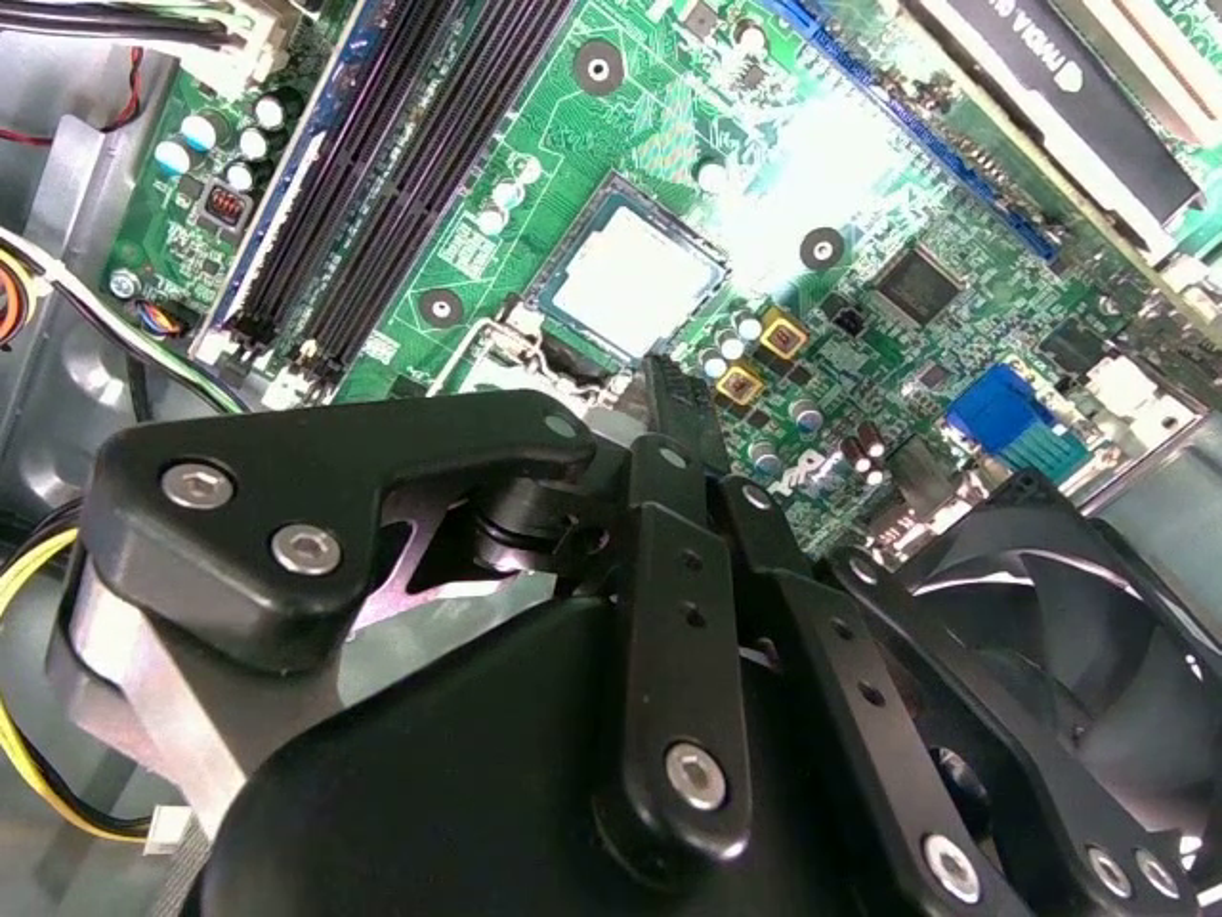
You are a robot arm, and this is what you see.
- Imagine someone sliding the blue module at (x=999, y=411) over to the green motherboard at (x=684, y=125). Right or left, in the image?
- Left.
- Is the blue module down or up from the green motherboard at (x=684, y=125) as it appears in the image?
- Down.
